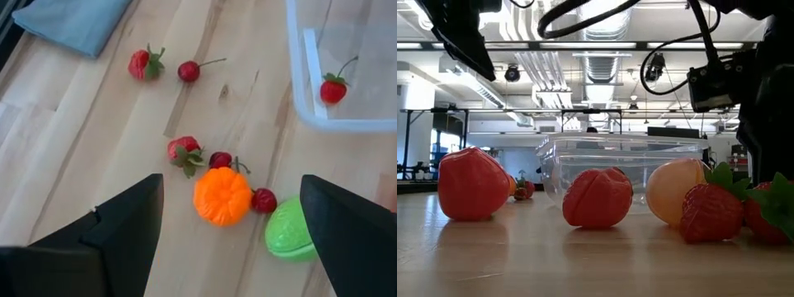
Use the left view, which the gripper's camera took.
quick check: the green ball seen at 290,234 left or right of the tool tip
right
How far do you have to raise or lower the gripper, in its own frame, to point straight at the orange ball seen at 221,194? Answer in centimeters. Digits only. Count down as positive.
8.3
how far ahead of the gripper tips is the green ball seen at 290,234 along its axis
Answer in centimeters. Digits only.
10.6
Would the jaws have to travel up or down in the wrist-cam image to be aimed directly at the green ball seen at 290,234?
down
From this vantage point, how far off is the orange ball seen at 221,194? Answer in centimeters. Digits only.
26.0
